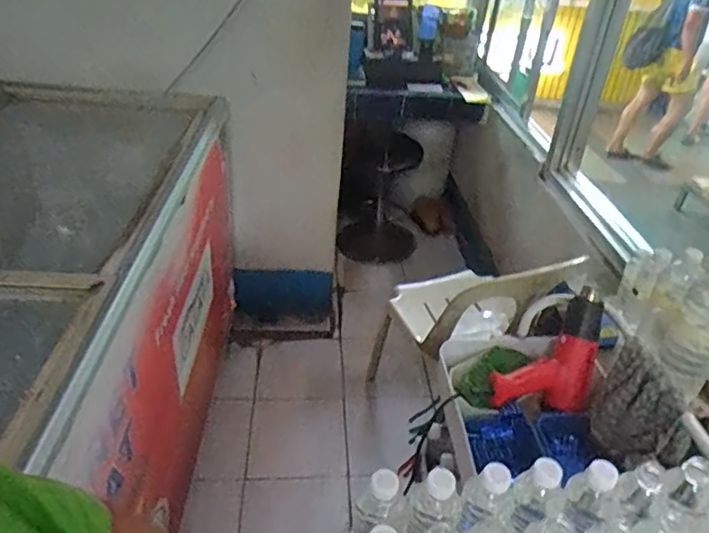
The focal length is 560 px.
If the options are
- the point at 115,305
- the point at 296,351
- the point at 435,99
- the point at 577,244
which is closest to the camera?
the point at 115,305

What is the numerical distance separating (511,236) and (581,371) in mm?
1137

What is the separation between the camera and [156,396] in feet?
3.59

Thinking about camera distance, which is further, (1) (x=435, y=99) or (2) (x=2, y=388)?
(1) (x=435, y=99)

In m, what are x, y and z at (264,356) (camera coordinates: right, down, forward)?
(-0.326, 0.326, 2.032)

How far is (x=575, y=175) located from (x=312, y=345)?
3.550 feet

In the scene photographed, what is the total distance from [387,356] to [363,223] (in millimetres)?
778

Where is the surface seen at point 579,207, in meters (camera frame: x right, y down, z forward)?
(0.655, -0.172, 1.625)

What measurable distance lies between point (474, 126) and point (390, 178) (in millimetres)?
420

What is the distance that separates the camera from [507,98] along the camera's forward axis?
2.21 m

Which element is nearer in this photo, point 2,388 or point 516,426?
point 516,426

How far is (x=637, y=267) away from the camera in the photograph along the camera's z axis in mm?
1120

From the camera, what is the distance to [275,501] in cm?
148.9

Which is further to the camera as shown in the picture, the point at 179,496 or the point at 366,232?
the point at 366,232

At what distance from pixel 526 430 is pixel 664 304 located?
358 millimetres

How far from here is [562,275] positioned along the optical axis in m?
1.43

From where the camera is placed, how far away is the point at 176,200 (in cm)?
117.6

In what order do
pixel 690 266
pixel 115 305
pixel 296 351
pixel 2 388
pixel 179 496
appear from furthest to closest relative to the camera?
pixel 296 351, pixel 179 496, pixel 2 388, pixel 690 266, pixel 115 305

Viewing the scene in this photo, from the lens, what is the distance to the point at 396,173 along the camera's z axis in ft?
7.93

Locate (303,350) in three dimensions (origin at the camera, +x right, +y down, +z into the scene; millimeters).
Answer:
(-189, 309, 2071)

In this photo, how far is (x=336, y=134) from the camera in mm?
2044

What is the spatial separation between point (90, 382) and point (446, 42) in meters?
2.18

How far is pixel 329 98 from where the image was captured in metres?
1.93
